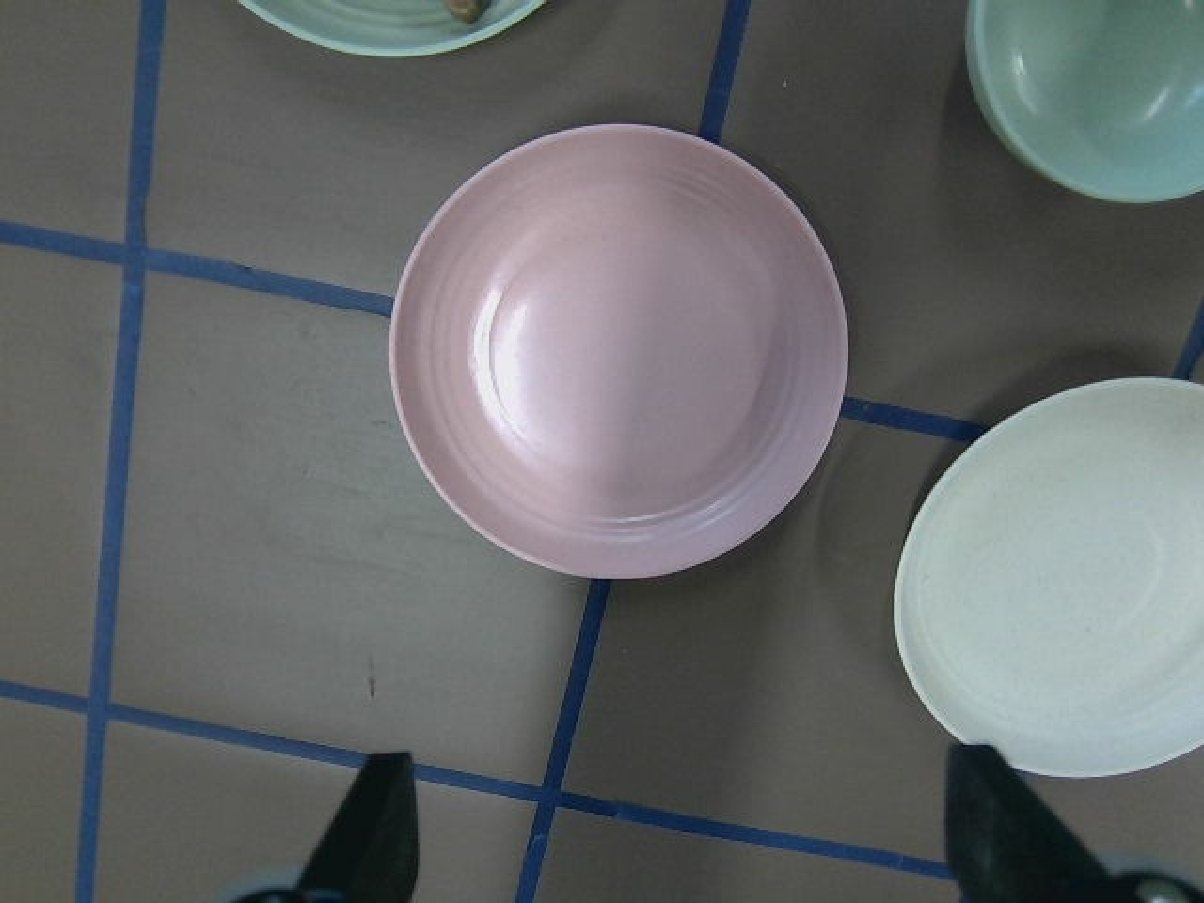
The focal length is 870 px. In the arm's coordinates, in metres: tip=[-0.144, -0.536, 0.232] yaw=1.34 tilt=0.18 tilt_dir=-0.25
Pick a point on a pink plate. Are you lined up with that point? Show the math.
Pink plate: at (621, 343)
Going straight down, the gripper lands at: (636, 428)
Offset right in the image ≈ -0.006 m
Offset up in the image ≈ 0.040 m
Image right, in the arm's axes = (cos(yaw), sin(yaw)) = (cos(1.34), sin(1.34)) = (0.229, 0.973)
Image up, in the arm's axes = (-sin(yaw), cos(yaw)) = (-0.973, 0.229)
Move = offset right · image right + offset up · image up = -0.006 · (0.229, 0.973) + 0.040 · (-0.973, 0.229) = (-0.040, 0.003) m
New position = tip + move = (-0.144, -0.536) + (-0.040, 0.003) = (-0.184, -0.533) m
Length of the move = √((-0.040)² + 0.003²) = 0.040 m
Lined up (within 0.02 m)? 0.040 ≥ 0.02, so no
